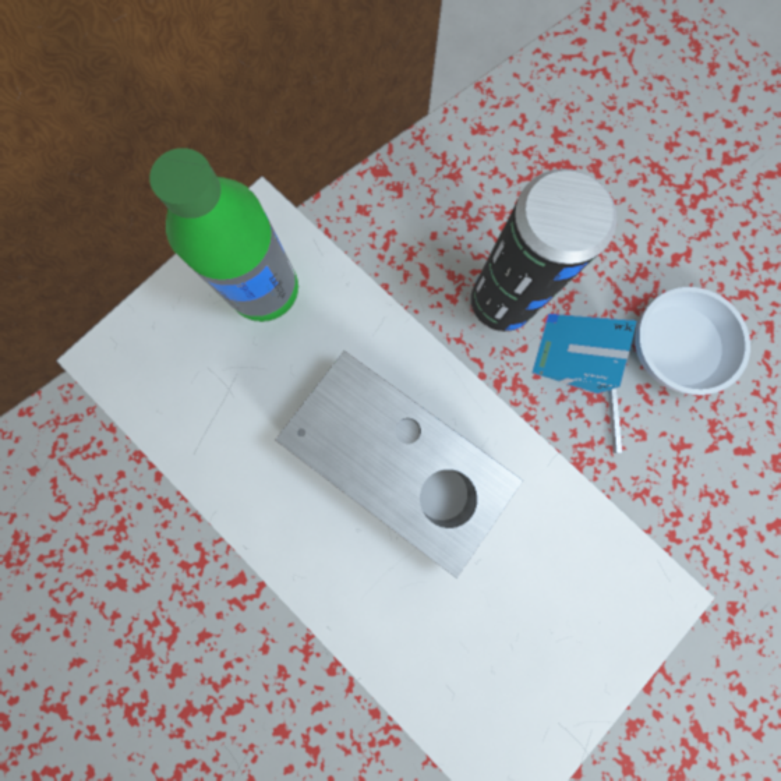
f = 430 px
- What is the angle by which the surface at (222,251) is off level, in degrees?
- 60°
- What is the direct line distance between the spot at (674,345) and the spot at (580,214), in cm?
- 19 cm
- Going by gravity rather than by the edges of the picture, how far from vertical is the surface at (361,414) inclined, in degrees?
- 90°
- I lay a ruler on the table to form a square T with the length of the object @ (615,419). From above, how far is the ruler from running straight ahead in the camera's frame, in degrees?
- 90°
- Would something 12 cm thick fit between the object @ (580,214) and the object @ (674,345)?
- no
